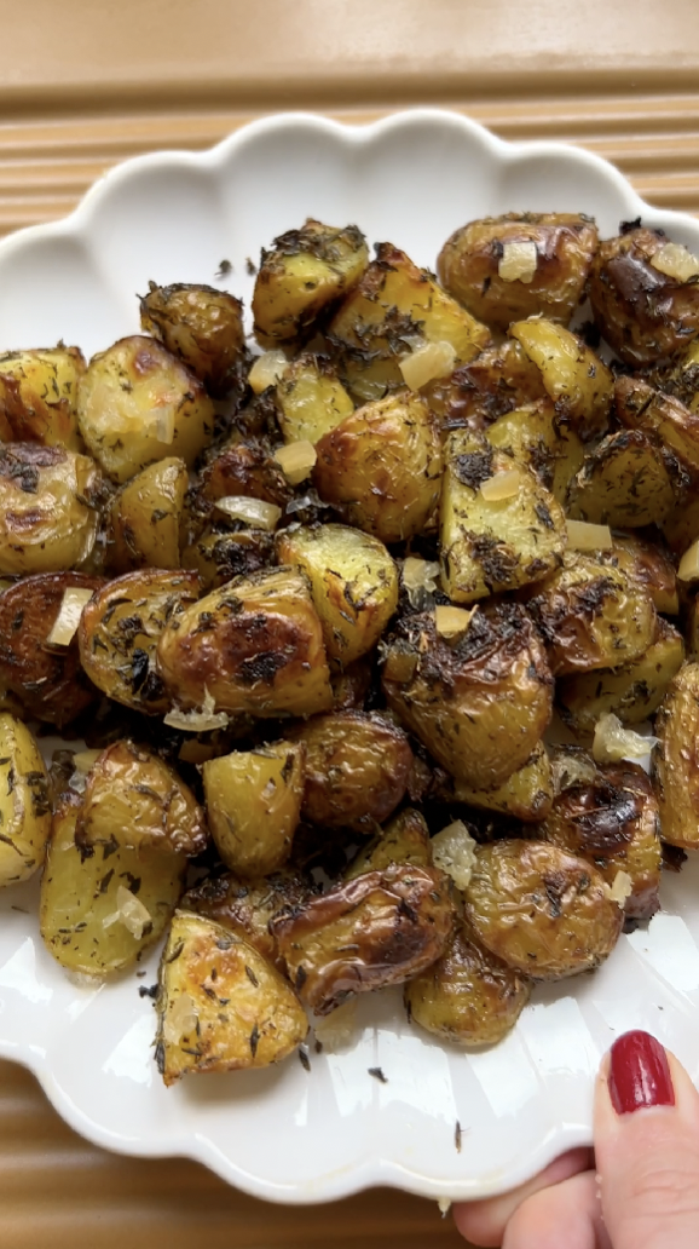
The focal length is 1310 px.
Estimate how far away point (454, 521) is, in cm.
30.0
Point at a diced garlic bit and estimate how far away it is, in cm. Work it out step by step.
Location: (455, 852)
Endpoints: (450, 824), (461, 888)
Span in the image = sqrt((461 - 450)^2 + (888 - 824)^2) = 65 px
Actual span ≈ 1.5 cm
Depth = focal length * actual span / span in the image = 1310 * 1.5 / 65 = 30.2 cm
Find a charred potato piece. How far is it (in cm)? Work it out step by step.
Location: (365, 934)
Endpoints: (287, 972), (450, 892)
Span in the image = sqrt((450 - 287)^2 + (972 - 892)^2) = 182 px
Actual span ≈ 3.8 cm
Depth = focal length * actual span / span in the image = 1310 * 3.8 / 182 = 27.4 cm
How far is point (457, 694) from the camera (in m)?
0.28
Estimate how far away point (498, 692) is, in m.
0.28
